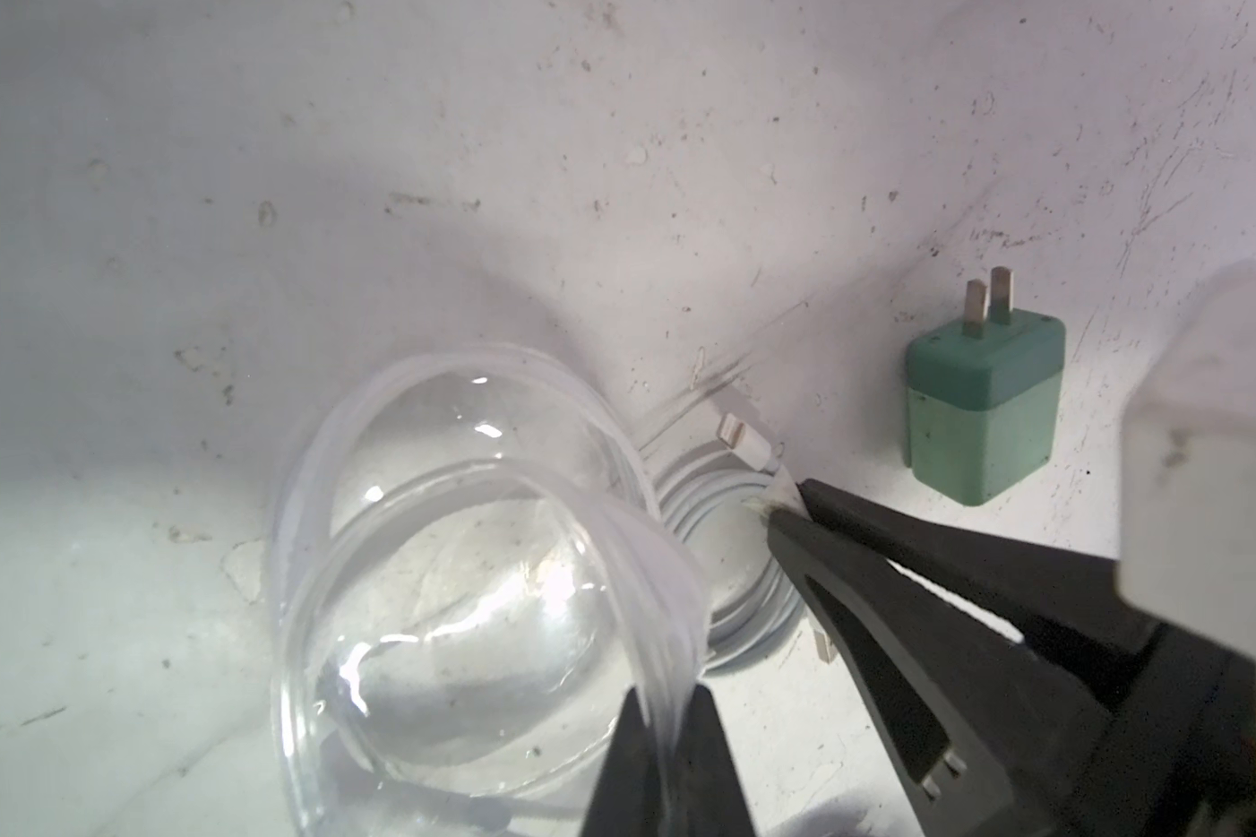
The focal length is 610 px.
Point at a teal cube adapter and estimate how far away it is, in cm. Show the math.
Pixel: (985, 368)
Endpoints: (985, 284), (985, 501)
Size in the image = 501 − 284 = 217 px
True size ≈ 6.0 cm
Distance = focal length × true size ÷ size in the image = 610 × 6.0 ÷ 217 = 16.9 cm
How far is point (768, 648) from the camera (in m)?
0.185
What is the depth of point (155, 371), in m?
0.099
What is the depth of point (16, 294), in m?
0.089
